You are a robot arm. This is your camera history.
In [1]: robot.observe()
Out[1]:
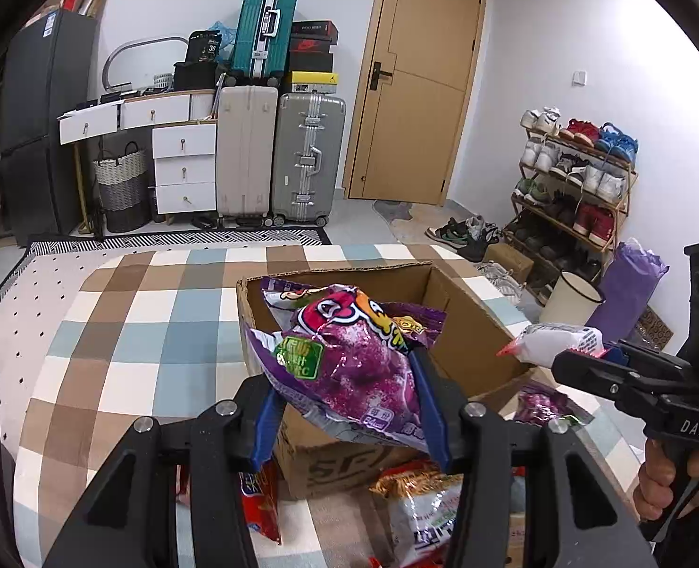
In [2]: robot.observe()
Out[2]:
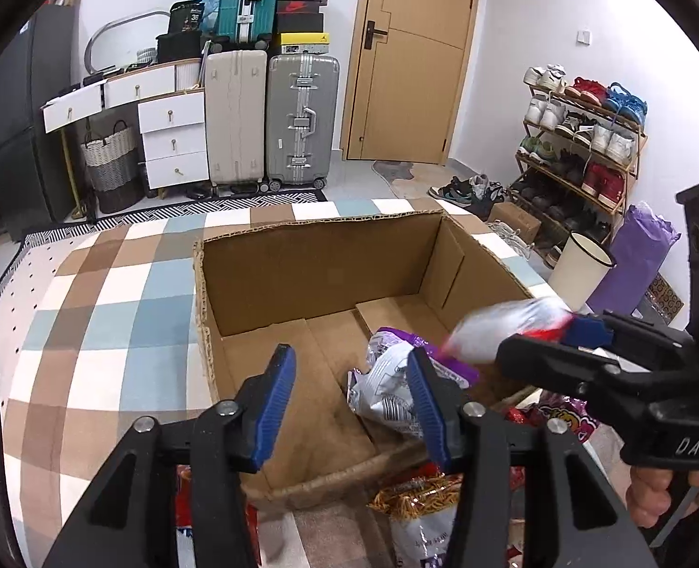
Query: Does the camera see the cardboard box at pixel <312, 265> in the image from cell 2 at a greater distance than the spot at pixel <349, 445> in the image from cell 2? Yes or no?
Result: yes
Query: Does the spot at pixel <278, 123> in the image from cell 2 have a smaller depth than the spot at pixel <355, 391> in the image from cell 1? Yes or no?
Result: no
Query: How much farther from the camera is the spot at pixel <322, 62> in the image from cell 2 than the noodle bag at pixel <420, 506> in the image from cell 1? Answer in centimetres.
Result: 94.9 centimeters
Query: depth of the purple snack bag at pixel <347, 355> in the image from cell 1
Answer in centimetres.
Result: roughly 9.4 centimeters
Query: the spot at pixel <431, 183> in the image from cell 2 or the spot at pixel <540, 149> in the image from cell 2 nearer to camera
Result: the spot at pixel <540, 149> in the image from cell 2
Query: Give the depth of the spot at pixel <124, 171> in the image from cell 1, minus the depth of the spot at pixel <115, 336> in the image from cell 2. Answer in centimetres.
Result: 91.4 centimeters
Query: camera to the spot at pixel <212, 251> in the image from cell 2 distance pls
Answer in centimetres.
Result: roughly 17.4 centimeters
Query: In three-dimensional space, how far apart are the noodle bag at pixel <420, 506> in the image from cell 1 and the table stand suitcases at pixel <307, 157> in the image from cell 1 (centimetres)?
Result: roughly 153.8 centimeters
